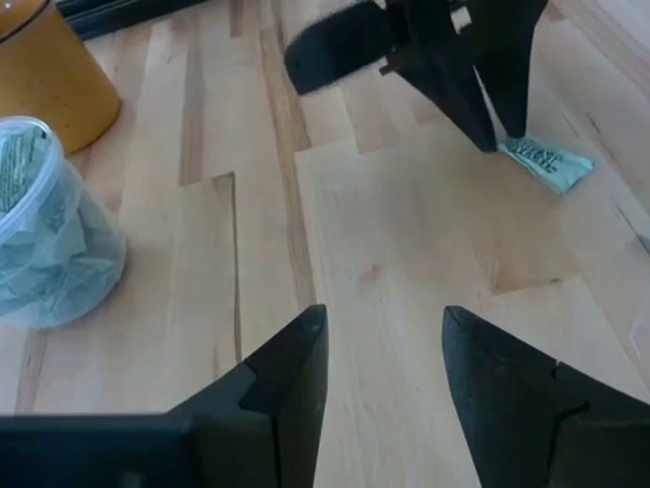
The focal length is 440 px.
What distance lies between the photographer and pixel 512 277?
0.701 feet

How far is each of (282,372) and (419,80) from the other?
22.1 cm

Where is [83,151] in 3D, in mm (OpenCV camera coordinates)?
(-200, -77, 373)

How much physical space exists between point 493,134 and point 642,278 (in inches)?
4.15

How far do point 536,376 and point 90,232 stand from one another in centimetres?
24.5

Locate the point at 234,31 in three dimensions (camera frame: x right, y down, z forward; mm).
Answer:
(-86, -205, 428)

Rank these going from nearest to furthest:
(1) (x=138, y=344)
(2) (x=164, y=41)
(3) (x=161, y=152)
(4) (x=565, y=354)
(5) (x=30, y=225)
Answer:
(4) (x=565, y=354), (5) (x=30, y=225), (1) (x=138, y=344), (3) (x=161, y=152), (2) (x=164, y=41)

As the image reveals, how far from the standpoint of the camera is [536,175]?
23.9cm

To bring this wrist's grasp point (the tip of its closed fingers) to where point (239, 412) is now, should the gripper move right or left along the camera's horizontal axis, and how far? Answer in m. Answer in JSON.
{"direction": "left", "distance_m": 0.027}

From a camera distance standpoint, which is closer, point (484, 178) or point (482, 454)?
point (482, 454)

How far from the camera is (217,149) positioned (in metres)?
0.330

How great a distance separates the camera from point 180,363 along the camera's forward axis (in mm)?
234

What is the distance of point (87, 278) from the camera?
0.830 feet

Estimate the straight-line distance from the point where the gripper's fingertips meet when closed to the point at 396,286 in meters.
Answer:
0.121

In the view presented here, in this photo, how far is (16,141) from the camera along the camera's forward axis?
0.742 ft

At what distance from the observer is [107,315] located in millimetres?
266

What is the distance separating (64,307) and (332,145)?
18.9cm

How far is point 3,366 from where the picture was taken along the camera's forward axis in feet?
0.866

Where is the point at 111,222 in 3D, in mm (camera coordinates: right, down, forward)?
(-130, -13, 275)

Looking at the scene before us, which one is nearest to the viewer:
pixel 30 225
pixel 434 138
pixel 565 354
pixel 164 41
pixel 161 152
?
pixel 565 354

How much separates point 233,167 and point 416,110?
0.439 feet

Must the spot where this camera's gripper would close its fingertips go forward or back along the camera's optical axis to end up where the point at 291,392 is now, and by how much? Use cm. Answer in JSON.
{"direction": "back", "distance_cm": 4.4}

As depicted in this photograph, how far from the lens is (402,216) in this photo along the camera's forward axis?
25.2cm

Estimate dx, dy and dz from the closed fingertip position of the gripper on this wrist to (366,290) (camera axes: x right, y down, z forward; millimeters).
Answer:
(6, 4, 122)

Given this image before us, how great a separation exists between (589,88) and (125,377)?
12.89 inches

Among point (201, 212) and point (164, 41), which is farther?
point (164, 41)

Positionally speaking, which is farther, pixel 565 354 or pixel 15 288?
pixel 15 288
